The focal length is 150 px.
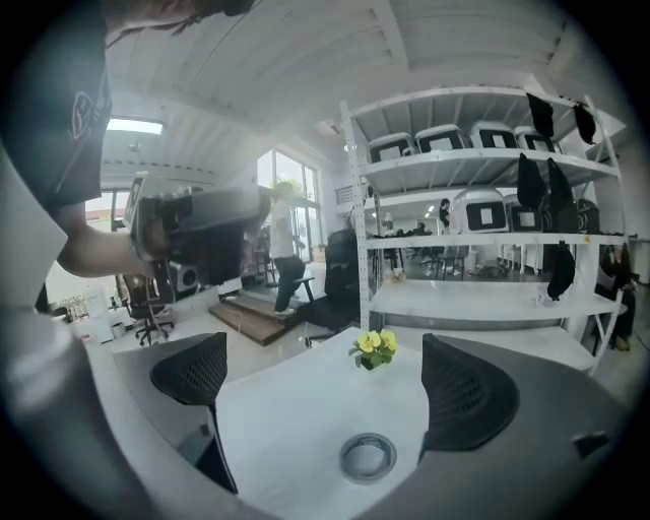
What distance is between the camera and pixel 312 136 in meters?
3.888

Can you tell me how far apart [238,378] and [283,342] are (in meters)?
0.603

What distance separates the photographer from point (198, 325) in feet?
5.890

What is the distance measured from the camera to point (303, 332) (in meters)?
1.715

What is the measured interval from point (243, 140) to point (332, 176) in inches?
162.91

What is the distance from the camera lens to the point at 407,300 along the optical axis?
2.796ft

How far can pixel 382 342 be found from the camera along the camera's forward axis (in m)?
0.315

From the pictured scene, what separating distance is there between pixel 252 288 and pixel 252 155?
7.820ft

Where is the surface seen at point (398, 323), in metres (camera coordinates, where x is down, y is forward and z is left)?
(0.621, 1.417, -0.746)

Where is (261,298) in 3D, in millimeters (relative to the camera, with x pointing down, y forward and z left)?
(587, 2385, 1039)

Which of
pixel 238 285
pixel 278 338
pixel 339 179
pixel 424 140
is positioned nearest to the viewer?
pixel 424 140

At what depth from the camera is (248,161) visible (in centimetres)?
216.9

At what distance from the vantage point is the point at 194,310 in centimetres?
201.5

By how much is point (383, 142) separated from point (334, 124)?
172.82 inches

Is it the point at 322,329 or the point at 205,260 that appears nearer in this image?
the point at 205,260

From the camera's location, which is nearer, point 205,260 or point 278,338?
point 205,260

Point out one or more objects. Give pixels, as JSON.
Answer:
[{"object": "tape", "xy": [367, 456]}]

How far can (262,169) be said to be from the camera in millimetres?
3722
